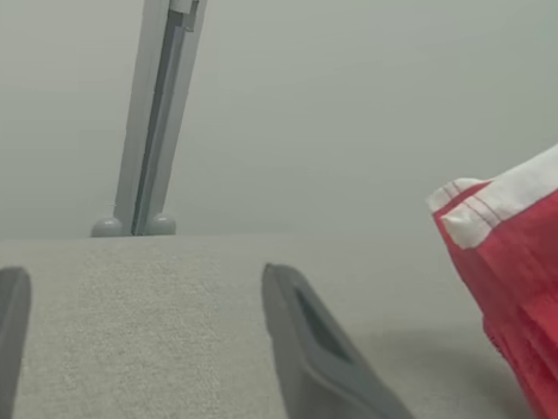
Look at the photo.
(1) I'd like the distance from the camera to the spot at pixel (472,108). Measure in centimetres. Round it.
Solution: Roughly 97cm.
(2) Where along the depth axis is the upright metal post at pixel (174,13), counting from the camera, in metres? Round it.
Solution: Its depth is about 0.66m.
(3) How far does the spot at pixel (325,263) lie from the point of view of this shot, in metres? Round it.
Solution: It's roughly 0.43m from the lens.
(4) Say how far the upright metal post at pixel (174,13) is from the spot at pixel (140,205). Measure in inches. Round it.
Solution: That's roughly 9in.
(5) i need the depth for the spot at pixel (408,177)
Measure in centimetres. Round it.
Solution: 96cm, roughly.
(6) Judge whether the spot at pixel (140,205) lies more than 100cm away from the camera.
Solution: no
